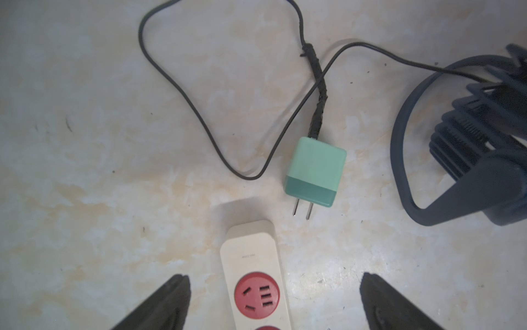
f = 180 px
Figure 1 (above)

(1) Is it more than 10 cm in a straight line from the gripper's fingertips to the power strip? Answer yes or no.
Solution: No.
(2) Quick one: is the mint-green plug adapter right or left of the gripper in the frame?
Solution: right
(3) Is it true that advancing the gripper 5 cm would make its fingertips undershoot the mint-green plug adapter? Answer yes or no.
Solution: Yes.
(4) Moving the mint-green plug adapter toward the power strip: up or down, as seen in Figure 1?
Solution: down
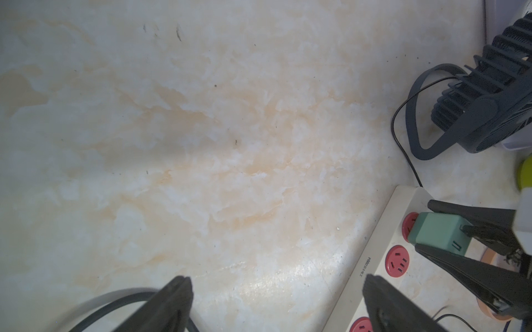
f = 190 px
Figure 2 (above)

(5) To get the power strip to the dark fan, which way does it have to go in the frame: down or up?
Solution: up
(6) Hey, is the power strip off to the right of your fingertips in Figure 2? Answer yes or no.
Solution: Yes.
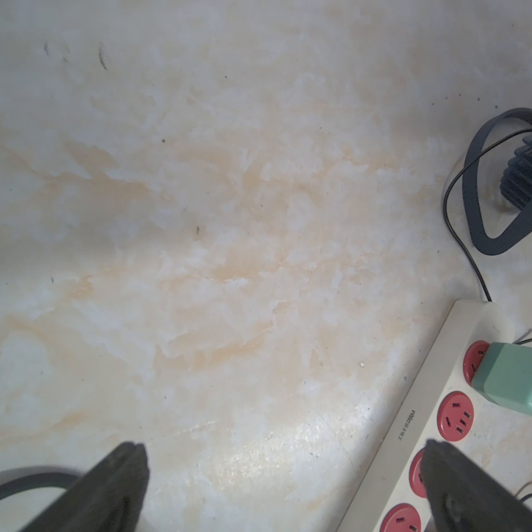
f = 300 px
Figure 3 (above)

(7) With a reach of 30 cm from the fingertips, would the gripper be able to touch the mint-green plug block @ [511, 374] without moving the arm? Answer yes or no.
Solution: Yes.
